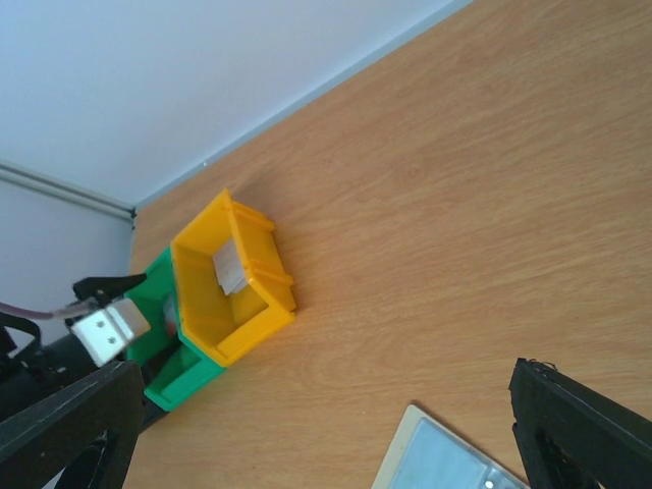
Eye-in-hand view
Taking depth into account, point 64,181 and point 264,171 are 17.7 inches apart.
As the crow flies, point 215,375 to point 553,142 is 17.2 inches.
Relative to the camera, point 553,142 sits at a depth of 13.3 inches.
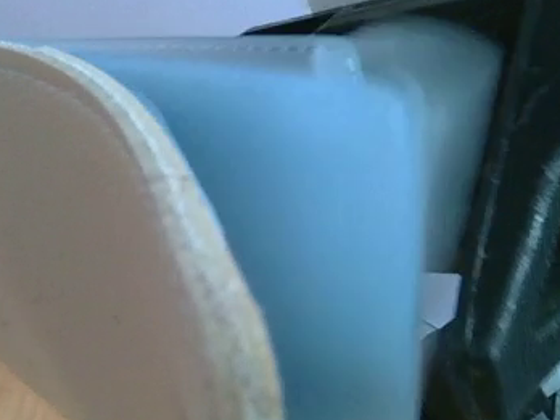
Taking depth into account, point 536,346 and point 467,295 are 0.6 inches apart.
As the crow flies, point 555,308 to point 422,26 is 2.3 inches.
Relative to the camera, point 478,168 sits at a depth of 4.2 inches.
